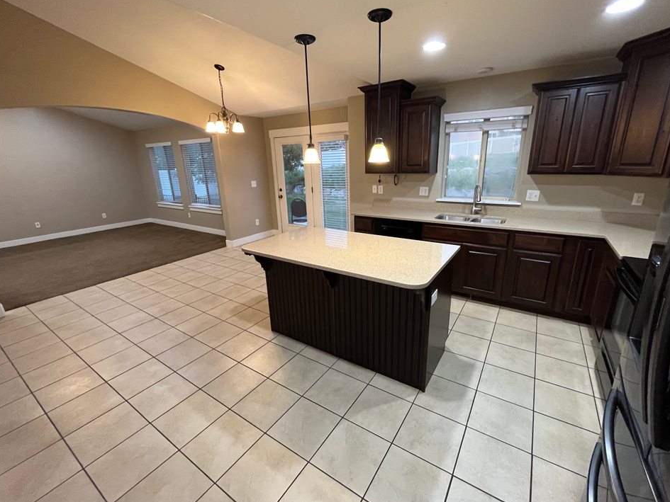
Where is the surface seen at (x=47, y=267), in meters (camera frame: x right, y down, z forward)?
(-4.43, 0.25, 4.53)

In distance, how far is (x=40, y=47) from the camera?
2.90 meters

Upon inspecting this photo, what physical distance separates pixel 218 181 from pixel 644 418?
18.0 feet

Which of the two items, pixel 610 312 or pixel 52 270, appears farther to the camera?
pixel 52 270

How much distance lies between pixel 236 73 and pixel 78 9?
1456 millimetres

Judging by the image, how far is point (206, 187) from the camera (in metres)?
6.38

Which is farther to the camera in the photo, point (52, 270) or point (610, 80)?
point (52, 270)

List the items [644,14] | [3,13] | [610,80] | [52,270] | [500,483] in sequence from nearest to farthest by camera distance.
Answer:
[500,483], [644,14], [610,80], [3,13], [52,270]

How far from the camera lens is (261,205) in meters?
5.78

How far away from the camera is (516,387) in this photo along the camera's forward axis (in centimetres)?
190

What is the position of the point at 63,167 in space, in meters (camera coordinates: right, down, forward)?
(-5.72, -1.78, 6.15)

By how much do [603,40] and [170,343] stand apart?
4355 millimetres

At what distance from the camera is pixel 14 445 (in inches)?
67.2

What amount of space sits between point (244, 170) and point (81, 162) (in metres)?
4.06

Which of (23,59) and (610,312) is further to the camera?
(23,59)

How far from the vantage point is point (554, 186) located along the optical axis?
2.81 meters

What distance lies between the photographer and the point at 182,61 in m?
3.41

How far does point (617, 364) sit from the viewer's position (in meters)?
1.65

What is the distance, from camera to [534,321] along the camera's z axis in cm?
266

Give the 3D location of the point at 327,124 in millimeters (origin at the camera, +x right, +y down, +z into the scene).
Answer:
(-118, -2078, 4567)

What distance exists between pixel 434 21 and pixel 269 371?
279 centimetres

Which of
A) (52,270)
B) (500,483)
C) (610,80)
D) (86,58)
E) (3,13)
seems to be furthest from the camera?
(52,270)

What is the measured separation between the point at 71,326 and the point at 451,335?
12.1 ft
